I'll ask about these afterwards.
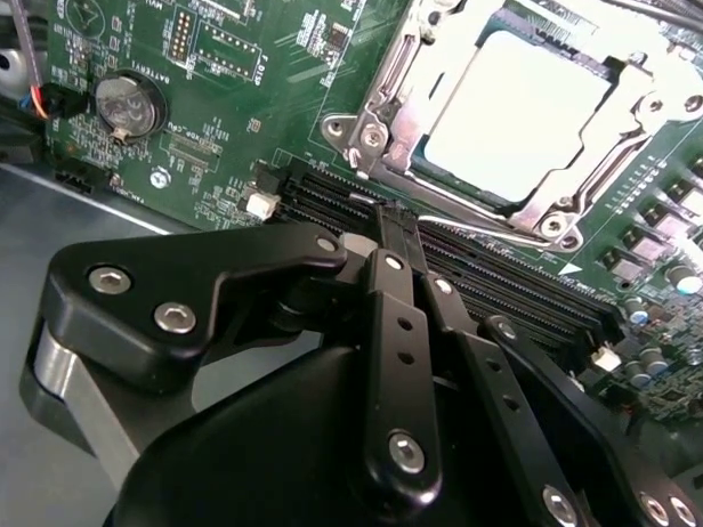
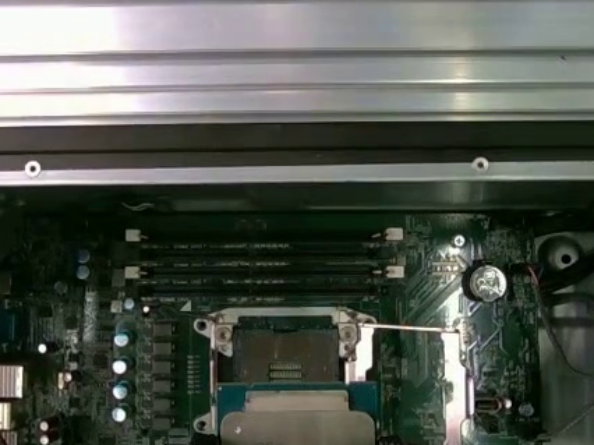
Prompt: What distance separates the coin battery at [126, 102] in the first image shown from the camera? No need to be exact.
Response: 148 mm

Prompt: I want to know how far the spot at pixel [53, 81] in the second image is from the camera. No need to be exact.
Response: 339 mm

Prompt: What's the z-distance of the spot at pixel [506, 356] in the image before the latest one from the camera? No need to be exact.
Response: 110 mm

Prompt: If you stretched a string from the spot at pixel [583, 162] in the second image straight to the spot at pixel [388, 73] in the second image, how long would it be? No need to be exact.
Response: 194 mm

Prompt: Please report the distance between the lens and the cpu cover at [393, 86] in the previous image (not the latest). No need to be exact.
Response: 135 mm

